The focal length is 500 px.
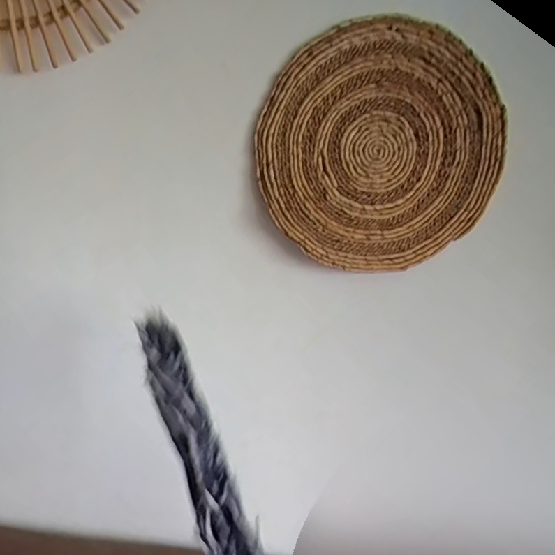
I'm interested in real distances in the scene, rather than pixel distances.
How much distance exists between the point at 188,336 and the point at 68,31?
52.8 centimetres

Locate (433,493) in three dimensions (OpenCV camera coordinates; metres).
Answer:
(0.346, 0.479, 1.097)

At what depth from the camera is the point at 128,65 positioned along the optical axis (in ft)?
2.518

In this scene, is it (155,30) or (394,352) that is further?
(394,352)

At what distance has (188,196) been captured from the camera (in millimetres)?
811

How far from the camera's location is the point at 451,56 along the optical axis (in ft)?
2.399

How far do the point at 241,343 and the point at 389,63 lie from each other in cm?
52.2

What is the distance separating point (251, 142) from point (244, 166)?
39mm

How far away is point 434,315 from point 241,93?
0.475 m

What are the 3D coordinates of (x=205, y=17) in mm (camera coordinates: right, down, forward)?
(-106, -386, 743)

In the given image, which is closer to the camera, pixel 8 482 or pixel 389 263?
pixel 389 263

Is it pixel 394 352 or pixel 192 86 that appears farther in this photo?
pixel 394 352

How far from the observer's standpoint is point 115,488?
0.913 meters

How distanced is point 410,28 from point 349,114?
5.76 inches

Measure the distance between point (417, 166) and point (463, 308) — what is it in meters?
0.255

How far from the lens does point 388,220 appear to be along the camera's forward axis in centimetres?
75.5

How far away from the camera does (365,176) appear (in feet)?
2.475

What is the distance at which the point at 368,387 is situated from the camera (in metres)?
0.941

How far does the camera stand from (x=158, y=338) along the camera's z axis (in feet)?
1.794

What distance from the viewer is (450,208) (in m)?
0.744

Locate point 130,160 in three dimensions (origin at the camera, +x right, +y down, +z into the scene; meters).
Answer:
(-0.239, -0.189, 0.809)
